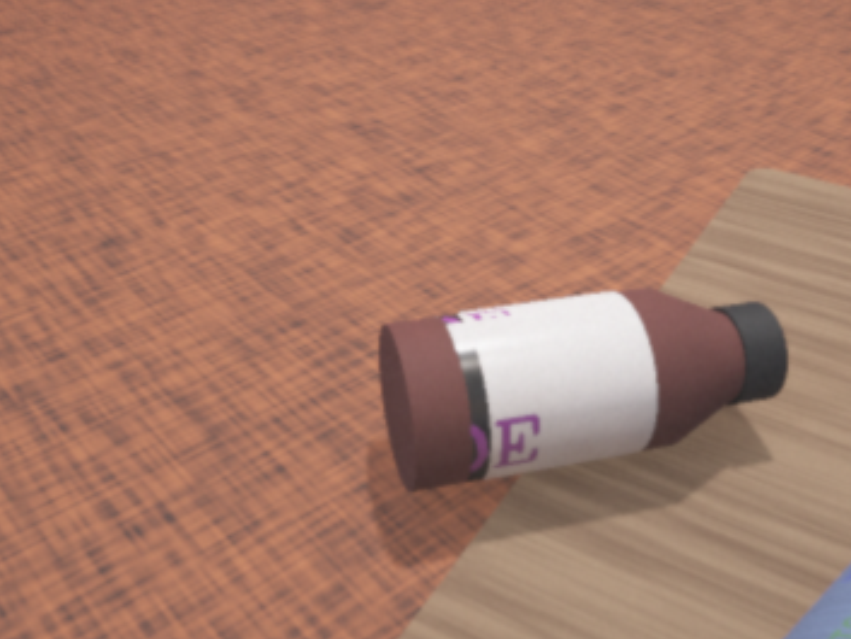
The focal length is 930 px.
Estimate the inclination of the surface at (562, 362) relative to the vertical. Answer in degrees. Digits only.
53
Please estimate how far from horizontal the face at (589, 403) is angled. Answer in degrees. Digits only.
66
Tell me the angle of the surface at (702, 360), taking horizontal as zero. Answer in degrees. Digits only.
54
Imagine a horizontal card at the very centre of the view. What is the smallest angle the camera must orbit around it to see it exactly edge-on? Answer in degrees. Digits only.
35
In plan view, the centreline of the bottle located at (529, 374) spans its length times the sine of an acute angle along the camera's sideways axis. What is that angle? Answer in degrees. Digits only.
76
